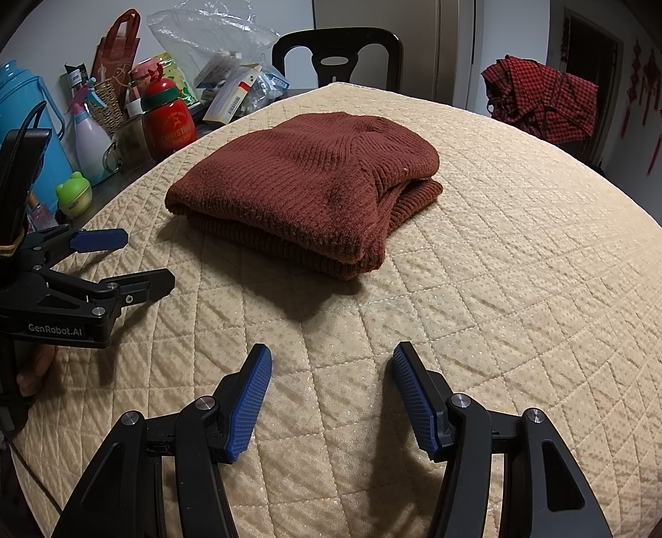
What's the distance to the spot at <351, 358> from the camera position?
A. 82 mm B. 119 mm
B. 119 mm
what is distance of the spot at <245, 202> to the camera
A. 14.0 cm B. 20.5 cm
A. 14.0 cm
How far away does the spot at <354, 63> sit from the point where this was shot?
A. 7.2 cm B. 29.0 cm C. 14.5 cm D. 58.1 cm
D. 58.1 cm
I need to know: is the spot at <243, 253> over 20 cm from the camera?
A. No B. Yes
A. No
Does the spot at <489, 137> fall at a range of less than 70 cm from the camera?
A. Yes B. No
A. Yes
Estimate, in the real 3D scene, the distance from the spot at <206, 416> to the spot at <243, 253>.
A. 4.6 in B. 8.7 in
A. 4.6 in
